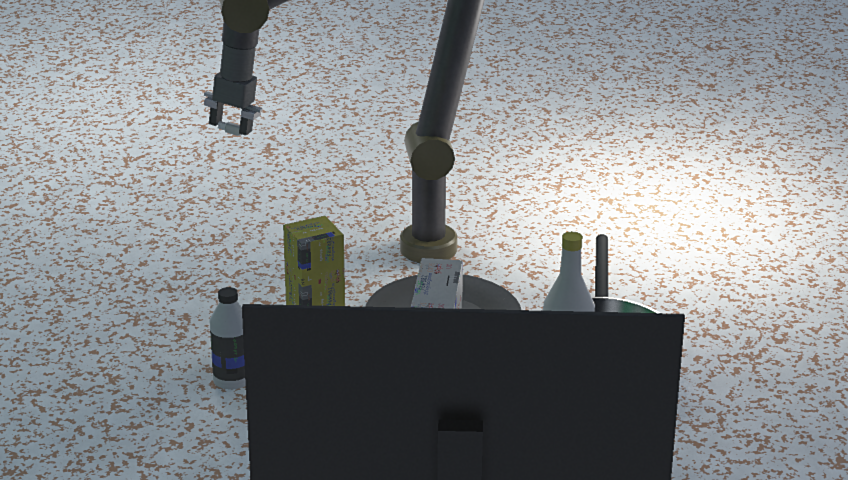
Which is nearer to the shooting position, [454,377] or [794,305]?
[454,377]

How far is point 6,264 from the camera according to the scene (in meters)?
3.15

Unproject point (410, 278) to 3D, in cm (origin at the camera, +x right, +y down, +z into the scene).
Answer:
(-2.3, 6.5, 306.9)

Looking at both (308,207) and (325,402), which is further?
(308,207)

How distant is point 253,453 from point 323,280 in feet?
2.01

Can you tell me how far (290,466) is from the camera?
2276mm

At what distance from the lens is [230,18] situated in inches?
114.12

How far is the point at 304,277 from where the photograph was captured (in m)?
2.83

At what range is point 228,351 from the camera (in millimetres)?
2768

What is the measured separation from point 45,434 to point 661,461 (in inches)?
37.98

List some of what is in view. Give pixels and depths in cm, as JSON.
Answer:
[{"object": "box", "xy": [314, 263], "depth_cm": 282.2}]

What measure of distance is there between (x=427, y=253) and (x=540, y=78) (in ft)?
2.83

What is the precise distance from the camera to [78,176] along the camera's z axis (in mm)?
3452

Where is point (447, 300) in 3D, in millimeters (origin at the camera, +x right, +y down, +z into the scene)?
(34, 88, 2629)

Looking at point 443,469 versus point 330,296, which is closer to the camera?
point 443,469

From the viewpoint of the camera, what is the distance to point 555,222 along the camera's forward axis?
3.30 m

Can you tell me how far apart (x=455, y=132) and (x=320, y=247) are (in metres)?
0.88

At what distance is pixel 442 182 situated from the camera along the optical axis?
311.2 centimetres
